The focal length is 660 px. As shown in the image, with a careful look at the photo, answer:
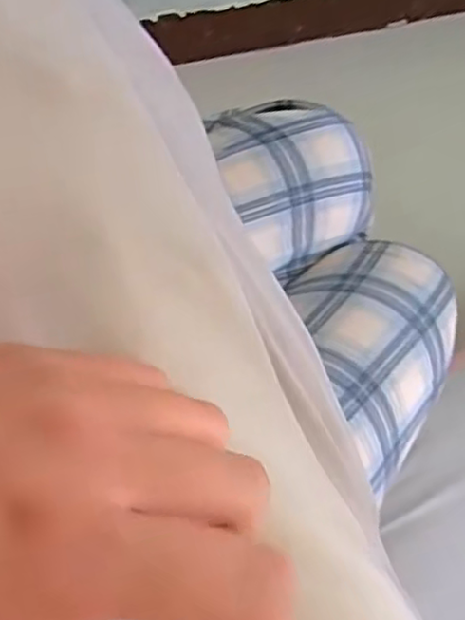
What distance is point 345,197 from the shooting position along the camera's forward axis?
0.436 meters

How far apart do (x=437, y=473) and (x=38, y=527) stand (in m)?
0.364

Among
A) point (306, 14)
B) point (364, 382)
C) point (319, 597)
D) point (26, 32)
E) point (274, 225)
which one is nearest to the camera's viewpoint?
point (319, 597)

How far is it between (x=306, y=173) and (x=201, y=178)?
0.587 feet

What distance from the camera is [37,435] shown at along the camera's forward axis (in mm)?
125

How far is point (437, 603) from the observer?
397 millimetres

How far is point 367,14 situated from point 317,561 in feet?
3.200

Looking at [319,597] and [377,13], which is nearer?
[319,597]

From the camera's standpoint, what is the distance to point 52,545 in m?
0.114

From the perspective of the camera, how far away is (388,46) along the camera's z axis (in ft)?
3.502

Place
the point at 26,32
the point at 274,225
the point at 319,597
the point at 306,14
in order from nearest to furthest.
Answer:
the point at 319,597, the point at 26,32, the point at 274,225, the point at 306,14

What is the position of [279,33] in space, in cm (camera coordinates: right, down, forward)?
(6.6, -40.7, 101.5)

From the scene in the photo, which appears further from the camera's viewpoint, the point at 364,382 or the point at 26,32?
the point at 364,382

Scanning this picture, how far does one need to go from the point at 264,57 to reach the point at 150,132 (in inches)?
34.48

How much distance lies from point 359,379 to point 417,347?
0.047 meters

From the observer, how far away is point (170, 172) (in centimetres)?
23.6

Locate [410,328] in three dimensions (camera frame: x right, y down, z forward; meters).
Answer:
(0.102, 0.012, 0.395)

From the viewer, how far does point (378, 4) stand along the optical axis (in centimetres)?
99.8

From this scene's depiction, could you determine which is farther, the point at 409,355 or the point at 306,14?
the point at 306,14

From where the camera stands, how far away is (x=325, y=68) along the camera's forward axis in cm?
108.6

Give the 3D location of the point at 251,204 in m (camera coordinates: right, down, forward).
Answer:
(0.011, -0.062, 0.403)

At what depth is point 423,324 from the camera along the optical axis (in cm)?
40.1

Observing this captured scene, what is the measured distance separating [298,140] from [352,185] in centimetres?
4.5
